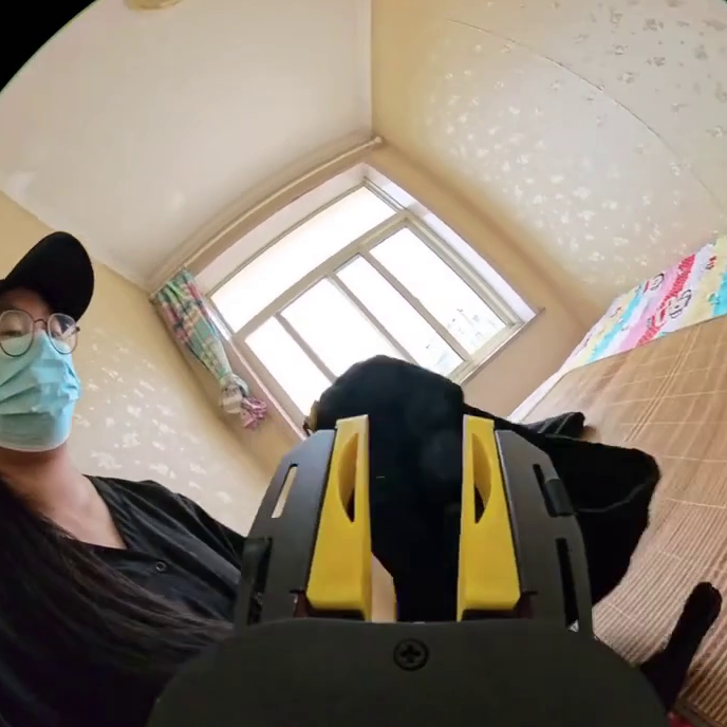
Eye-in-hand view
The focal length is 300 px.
<question>Is the surface at (423,255) or is the surface at (518,273) the farther one from the camera?</question>
<answer>The surface at (423,255)</answer>
<question>In terms of distance from the camera, does the surface at (229,244) exceed the surface at (556,243)?</question>
<answer>Yes</answer>
<question>Would you say the surface at (206,257) lies more than 4 m from where the camera is?</question>
<answer>No</answer>
<question>How far off is the surface at (376,194) from whoever took this picture? (Unit: m)</question>
<answer>2.61 m</answer>
